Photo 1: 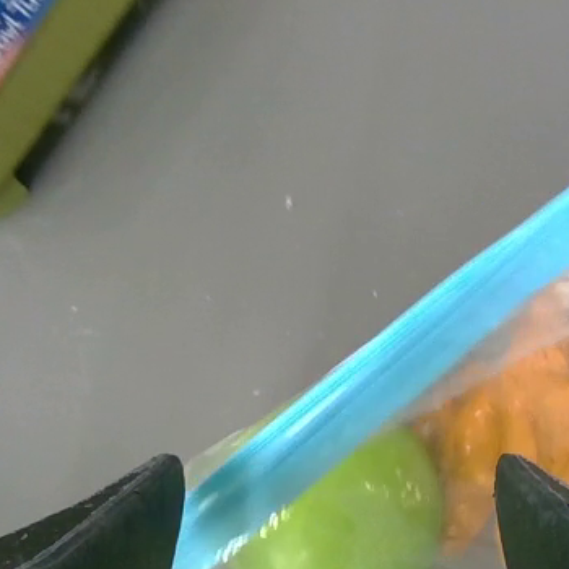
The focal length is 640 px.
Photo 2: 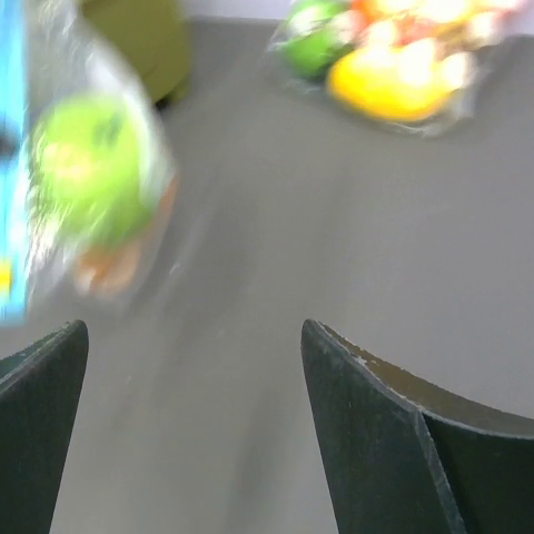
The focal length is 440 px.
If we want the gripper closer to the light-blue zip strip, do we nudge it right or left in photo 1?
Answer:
right
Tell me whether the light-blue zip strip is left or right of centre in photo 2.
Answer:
left
